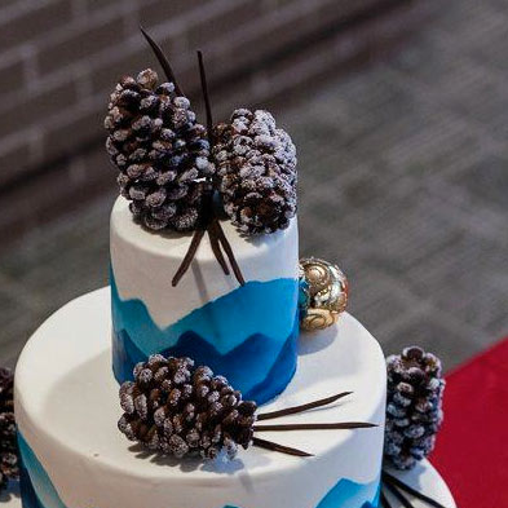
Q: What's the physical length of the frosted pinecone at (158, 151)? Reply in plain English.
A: The longest visible dimension of the frosted pinecone at (158, 151) is 0.09 meters.
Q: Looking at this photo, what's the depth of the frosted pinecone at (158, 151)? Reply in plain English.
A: The frosted pinecone at (158, 151) is at a depth of 1.22 meters.
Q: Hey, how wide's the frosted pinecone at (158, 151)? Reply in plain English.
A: The span of the frosted pinecone at (158, 151) from edge to edge is 0.05 meters.
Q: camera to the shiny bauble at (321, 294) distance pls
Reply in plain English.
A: The camera sees the shiny bauble at (321, 294) at a depth of 1.35 meters.
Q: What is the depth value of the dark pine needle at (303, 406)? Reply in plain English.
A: From the lens, the dark pine needle at (303, 406) is about 1.30 meters away.
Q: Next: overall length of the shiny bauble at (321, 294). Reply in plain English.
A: The estimated length of the shiny bauble at (321, 294) is 0.04 meters.
